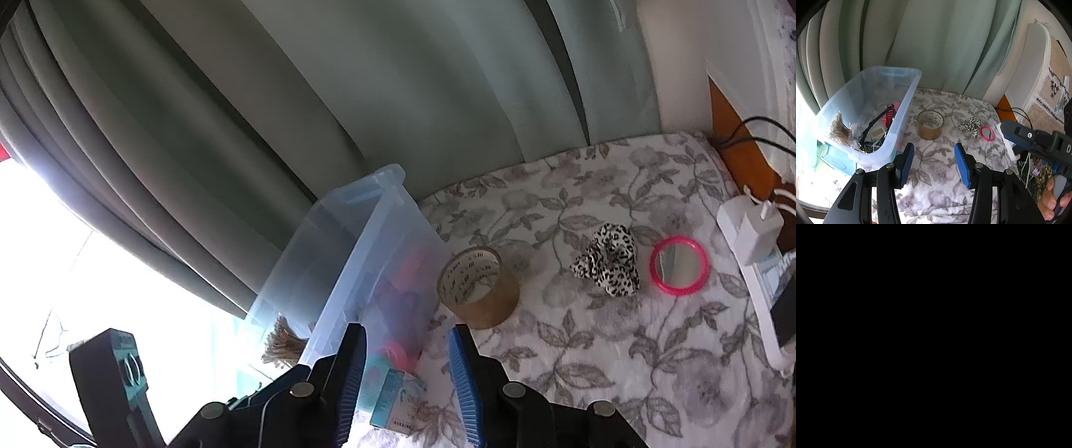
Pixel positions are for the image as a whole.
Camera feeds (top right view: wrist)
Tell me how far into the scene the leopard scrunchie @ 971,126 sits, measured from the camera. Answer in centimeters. 36.4 centimeters
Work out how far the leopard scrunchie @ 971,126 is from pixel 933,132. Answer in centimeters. 14.8 centimeters
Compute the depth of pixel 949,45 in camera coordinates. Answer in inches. 13.3 inches
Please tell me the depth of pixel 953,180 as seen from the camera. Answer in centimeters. 25.0 centimeters
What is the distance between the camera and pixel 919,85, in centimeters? 50.1 centimeters
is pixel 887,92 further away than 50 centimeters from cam no
